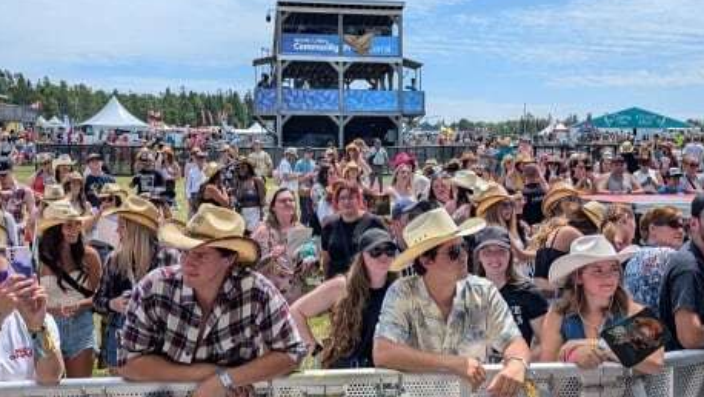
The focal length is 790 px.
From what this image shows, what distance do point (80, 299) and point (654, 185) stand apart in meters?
10.9

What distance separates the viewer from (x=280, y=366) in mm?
3217

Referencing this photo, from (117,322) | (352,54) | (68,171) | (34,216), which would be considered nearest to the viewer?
(117,322)

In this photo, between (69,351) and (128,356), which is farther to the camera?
(69,351)

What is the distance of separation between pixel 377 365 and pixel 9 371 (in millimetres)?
1643

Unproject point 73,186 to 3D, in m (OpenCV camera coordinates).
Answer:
(-3.63, -0.16, 10.59)

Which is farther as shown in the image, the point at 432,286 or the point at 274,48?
the point at 274,48

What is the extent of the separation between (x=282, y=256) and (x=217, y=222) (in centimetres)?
361

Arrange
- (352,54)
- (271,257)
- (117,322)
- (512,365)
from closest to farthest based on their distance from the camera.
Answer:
(512,365), (117,322), (271,257), (352,54)

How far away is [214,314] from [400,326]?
787mm

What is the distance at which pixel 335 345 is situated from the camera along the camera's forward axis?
4150 mm

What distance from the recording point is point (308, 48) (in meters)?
51.9

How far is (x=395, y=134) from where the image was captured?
54325mm

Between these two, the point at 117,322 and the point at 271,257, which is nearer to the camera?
the point at 117,322

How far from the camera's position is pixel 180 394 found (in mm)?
3196

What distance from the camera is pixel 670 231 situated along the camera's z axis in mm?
5285

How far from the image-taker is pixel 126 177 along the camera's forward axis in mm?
33220

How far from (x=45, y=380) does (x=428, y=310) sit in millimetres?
1608

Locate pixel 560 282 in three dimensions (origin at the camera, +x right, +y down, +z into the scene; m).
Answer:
(1.01, 0.41, 3.83)

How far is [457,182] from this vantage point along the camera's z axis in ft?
29.7

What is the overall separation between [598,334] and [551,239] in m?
2.07

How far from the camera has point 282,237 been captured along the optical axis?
7.51 meters

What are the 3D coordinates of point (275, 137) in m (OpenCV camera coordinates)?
(-4.96, -4.00, 52.38)
